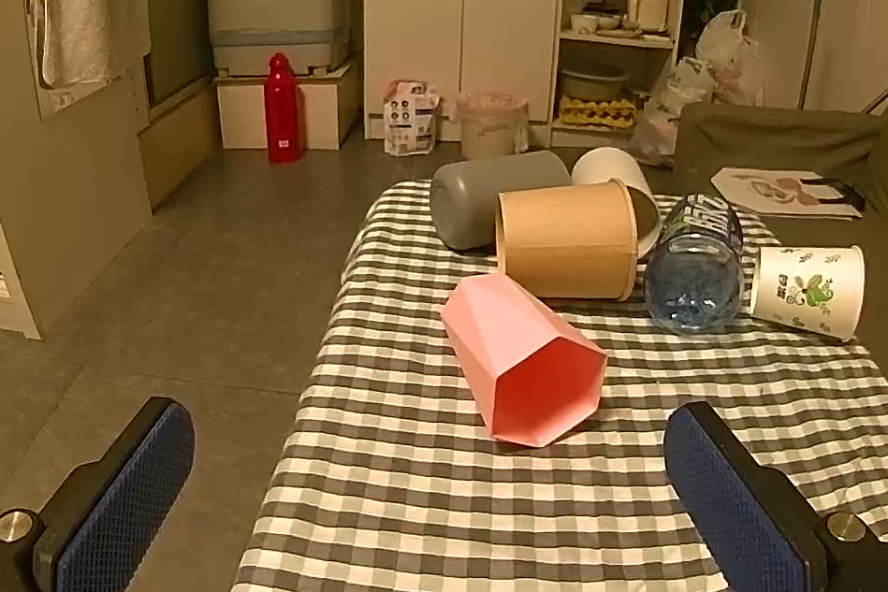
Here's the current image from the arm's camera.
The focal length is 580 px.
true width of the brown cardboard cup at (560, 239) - 9.3 cm
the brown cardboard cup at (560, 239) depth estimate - 36.4 cm
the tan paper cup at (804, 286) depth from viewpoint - 34.1 cm
